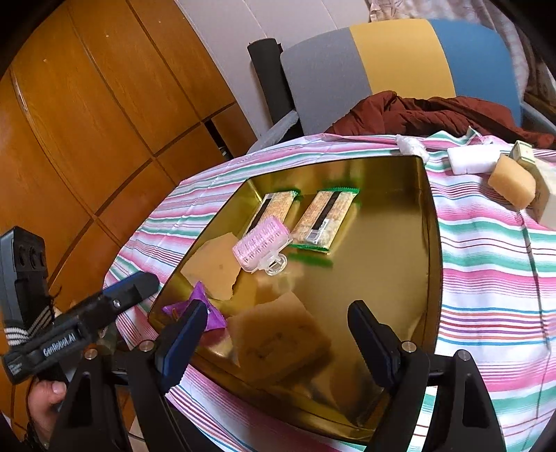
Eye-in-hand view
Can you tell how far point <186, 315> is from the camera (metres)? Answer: 0.094 m.
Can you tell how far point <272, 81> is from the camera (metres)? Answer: 0.905 m.
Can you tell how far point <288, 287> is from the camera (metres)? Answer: 0.229 m.
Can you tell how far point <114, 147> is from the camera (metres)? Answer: 0.632 m.
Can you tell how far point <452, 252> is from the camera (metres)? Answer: 0.162 m.
